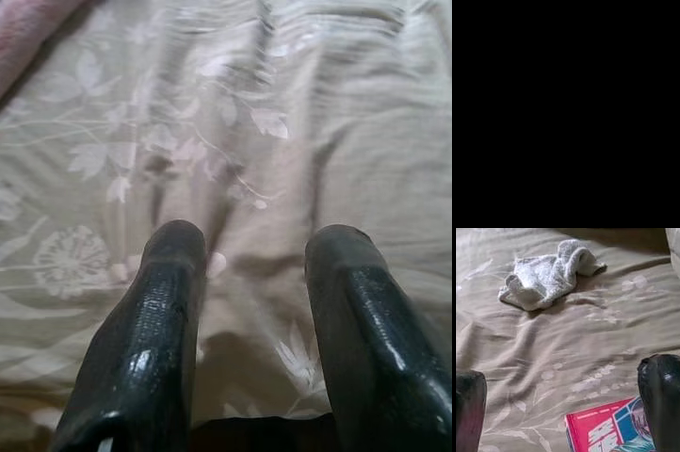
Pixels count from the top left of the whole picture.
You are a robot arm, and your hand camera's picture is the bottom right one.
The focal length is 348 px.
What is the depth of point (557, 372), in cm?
46.1
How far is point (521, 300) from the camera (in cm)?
57.6
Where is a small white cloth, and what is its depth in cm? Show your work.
Position in the image: (548, 275)
Edges: (503, 302), (584, 246)
Apparent span = sqrt((584 - 503)**2 + (302 - 246)**2) = 98 px
True span ~ 17.0 cm
Depth = focal length * true span / apparent span = 348 * 17.0 / 98 = 60.4 cm
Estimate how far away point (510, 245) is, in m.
0.738
